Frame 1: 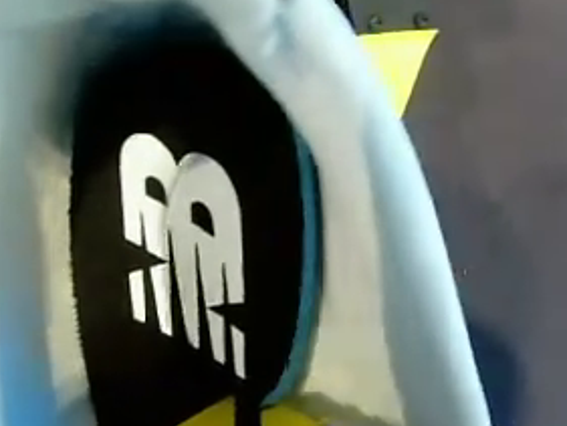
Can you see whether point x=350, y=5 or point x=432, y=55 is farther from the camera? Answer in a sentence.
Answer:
In terms of distance to the camera, between point x=350, y=5 and point x=432, y=55 the larger belongs to point x=432, y=55.
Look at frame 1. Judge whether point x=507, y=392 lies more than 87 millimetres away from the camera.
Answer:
yes
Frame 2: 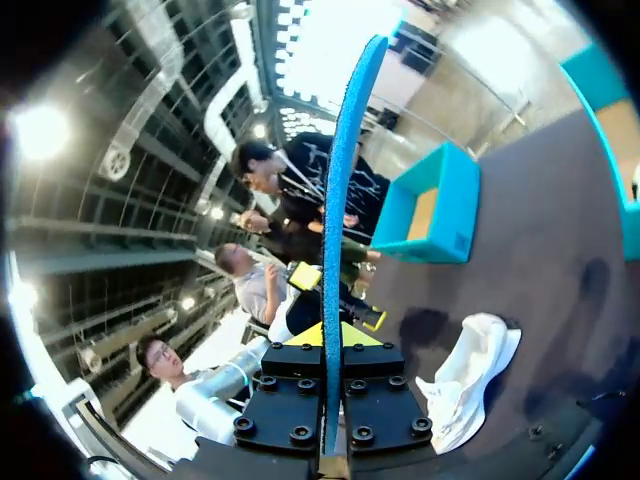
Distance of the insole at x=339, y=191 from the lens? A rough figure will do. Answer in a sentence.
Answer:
The z-distance from the camera to the insole at x=339, y=191 is 69 millimetres.
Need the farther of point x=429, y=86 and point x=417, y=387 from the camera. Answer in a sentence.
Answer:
Depth comparison of point x=429, y=86 and point x=417, y=387: the farther is point x=429, y=86.
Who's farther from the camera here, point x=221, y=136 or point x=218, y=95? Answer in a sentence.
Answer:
Ranking point x=221, y=136 and point x=218, y=95 by depth, the farther comes out as point x=221, y=136.
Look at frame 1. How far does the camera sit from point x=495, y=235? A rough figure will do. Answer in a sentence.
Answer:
The photo places point x=495, y=235 at a depth of 131 millimetres.
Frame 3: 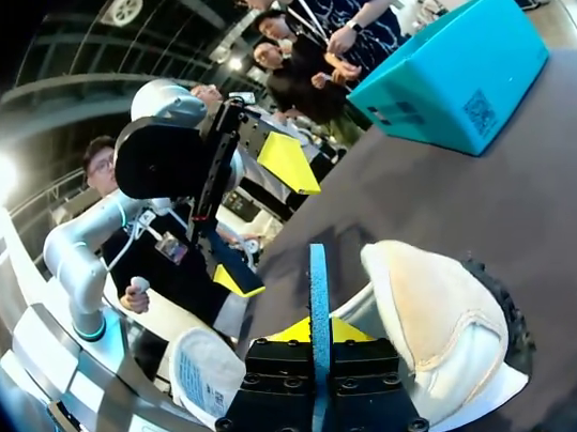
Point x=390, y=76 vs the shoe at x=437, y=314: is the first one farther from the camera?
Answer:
yes
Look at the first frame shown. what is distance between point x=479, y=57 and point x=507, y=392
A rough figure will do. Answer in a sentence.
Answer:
The segment joining point x=479, y=57 and point x=507, y=392 has a length of 119 millimetres.
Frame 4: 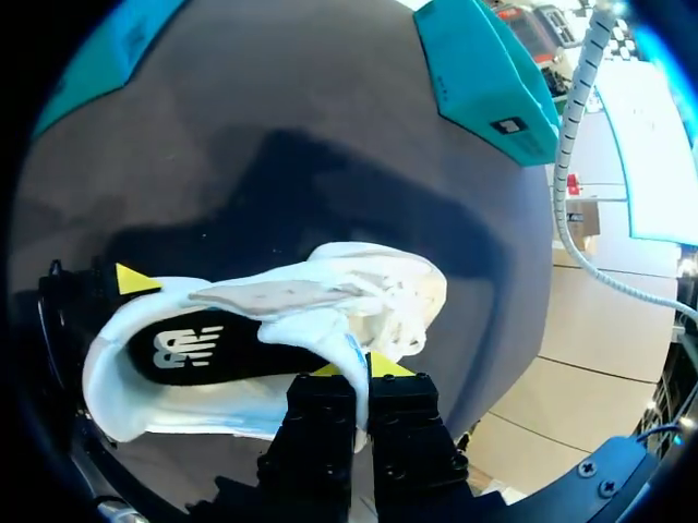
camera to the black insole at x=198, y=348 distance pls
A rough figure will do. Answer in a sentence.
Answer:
The distance between the lens and the black insole at x=198, y=348 is 121 millimetres.
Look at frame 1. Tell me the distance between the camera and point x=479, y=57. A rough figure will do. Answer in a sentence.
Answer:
Measured from the camera, point x=479, y=57 is 132 millimetres away.
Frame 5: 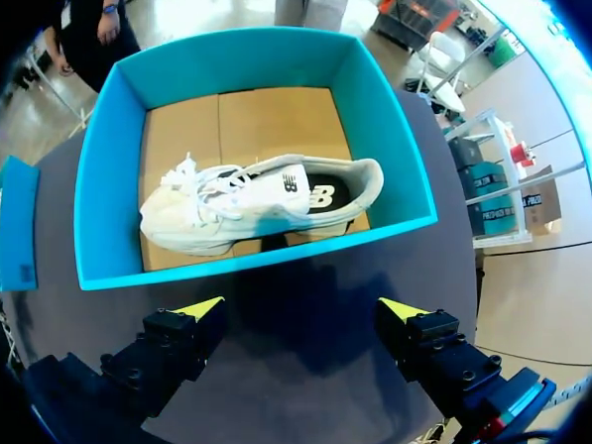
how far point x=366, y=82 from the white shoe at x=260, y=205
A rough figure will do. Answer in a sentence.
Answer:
The 3D distance between point x=366, y=82 and the white shoe at x=260, y=205 comes to 235 millimetres.
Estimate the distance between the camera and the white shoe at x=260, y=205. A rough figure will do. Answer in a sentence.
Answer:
The depth of the white shoe at x=260, y=205 is 185 millimetres.
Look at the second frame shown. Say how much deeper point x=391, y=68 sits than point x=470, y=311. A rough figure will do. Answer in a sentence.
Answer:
With point x=470, y=311 set to zero depth, point x=391, y=68 sits at 3337 millimetres.
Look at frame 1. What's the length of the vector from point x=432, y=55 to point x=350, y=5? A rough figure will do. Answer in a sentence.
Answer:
A string stretched from point x=432, y=55 to point x=350, y=5 would measure 64 millimetres.
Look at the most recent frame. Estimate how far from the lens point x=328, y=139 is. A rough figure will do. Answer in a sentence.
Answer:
Point x=328, y=139 is at a depth of 329 millimetres.
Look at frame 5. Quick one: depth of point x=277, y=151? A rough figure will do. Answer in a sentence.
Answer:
The distance between the lens and point x=277, y=151 is 307 millimetres.
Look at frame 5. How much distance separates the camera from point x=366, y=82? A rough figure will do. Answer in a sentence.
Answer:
From the lens, point x=366, y=82 is about 240 millimetres away.
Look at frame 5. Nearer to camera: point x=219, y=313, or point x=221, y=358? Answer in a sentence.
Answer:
Between point x=219, y=313 and point x=221, y=358, the one that comes first in depth is point x=219, y=313.
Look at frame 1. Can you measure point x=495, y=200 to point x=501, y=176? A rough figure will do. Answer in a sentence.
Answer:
In the real scene, point x=495, y=200 and point x=501, y=176 are separated by 9 millimetres, point to point.
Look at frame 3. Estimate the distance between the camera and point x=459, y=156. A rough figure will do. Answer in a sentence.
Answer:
The depth of point x=459, y=156 is 224 millimetres.
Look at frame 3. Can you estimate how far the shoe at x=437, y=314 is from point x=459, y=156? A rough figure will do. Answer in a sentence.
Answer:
The distance from point x=459, y=156 to the shoe at x=437, y=314 is 270 millimetres.
